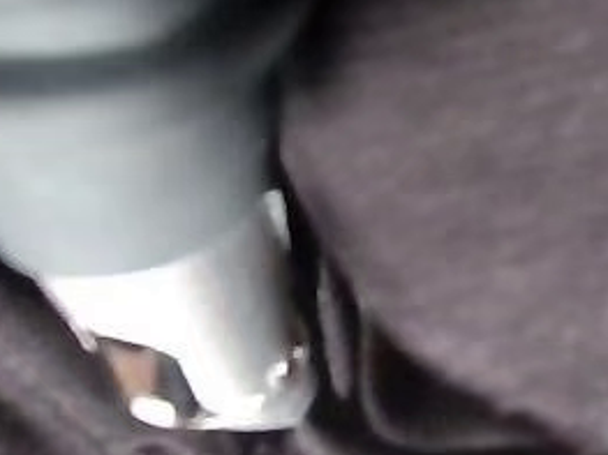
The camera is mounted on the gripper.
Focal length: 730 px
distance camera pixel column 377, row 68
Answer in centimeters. 7.1 centimetres
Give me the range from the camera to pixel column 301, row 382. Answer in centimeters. 8.9 centimetres
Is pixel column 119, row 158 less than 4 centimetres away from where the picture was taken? no
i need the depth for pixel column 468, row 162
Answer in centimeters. 7.2 centimetres
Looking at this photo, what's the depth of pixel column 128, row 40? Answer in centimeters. 6.2 centimetres
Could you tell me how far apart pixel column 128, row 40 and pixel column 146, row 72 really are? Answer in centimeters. 0.3 centimetres
